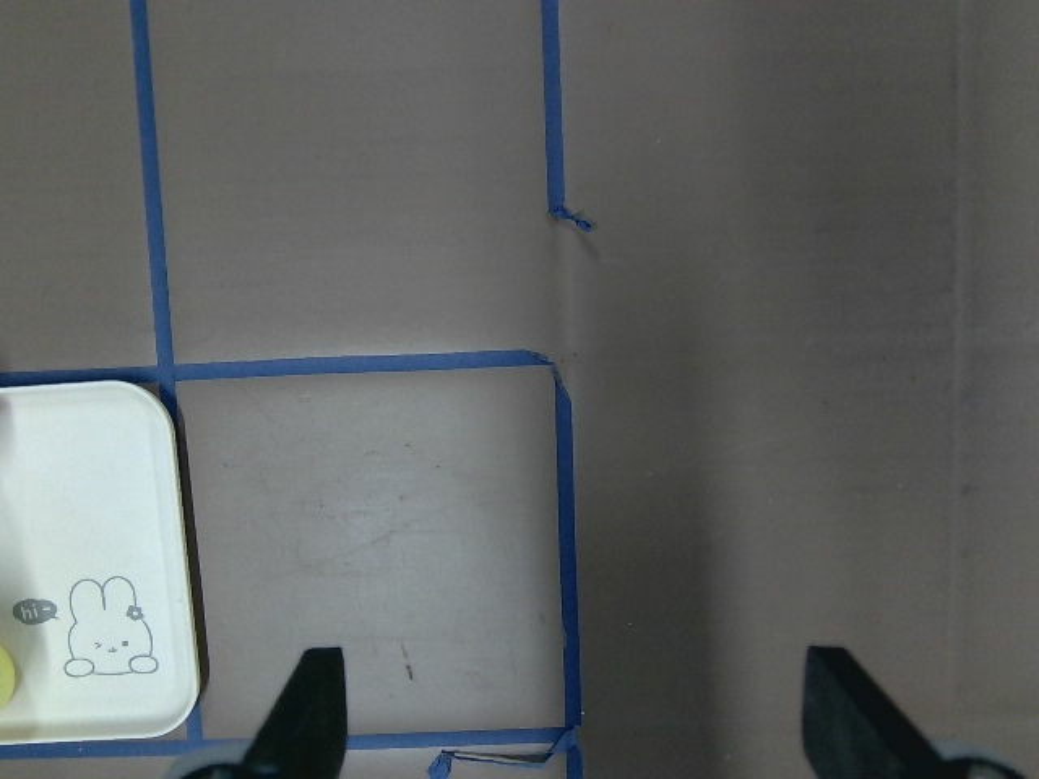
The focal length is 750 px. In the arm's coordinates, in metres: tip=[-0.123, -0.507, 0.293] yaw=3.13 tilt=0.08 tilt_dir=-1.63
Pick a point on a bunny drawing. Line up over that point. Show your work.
Bunny drawing: at (109, 636)
Going straight down, the gripper lands at: (546, 468)
Gap right in the image ≈ -0.275 m
Gap up in the image ≈ -0.101 m
Image right, in the arm's axes = (cos(yaw), sin(yaw)) = (cos(3.13), sin(3.13)) = (-1.000, 0.012)
Image up, in the arm's axes = (-sin(yaw), cos(yaw)) = (-0.012, -1.000)
Move = gap right × image right + gap up × image up = -0.275 × (-1.000, 0.012) + (-0.101) × (-0.012, -1.000) = (0.276, 0.098) m
New position = tip + move = (-0.123, -0.507) + (0.276, 0.098) = (0.153, -0.409) m
Distance to move = √(0.276² + 0.098²) = 0.293 m
Lined up before moving (within 0.02 m)? 0.293 ≥ 0.02, so no
